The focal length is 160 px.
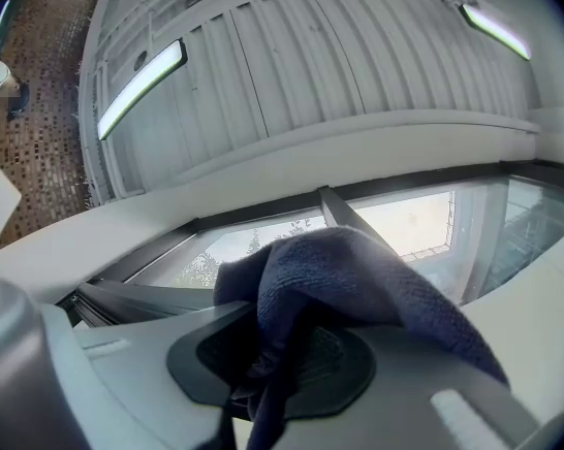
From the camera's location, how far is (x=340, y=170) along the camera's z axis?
86.7 cm

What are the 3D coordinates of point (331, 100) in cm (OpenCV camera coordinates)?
(35.7, -88.7, 92.3)

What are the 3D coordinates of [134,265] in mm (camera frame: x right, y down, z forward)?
(-660, 184, 527)

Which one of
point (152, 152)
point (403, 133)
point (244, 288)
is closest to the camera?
point (244, 288)

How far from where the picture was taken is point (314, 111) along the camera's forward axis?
3.190 ft

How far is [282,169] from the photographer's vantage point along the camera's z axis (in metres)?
0.913

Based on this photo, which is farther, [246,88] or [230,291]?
[246,88]

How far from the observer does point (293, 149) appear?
86.7cm

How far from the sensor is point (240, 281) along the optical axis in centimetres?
10.2

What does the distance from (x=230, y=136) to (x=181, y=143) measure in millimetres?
511

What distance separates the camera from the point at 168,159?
123.5 centimetres

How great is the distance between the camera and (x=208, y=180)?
3.285 ft

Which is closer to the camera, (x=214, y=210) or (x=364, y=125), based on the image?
(x=364, y=125)

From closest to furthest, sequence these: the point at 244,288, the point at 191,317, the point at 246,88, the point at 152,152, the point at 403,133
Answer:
the point at 191,317 → the point at 244,288 → the point at 403,133 → the point at 246,88 → the point at 152,152

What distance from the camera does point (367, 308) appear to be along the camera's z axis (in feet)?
0.235

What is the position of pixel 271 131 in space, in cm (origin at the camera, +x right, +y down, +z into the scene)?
(-7.6, -69.7, 106.3)

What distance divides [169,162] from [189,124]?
16.40 inches

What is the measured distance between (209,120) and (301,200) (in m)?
1.023

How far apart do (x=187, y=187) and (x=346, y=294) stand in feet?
4.006

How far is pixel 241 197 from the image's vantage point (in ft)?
3.301

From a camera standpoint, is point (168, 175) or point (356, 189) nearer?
point (356, 189)

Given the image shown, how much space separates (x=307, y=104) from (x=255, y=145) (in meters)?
0.485

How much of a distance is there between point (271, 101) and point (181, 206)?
994 millimetres
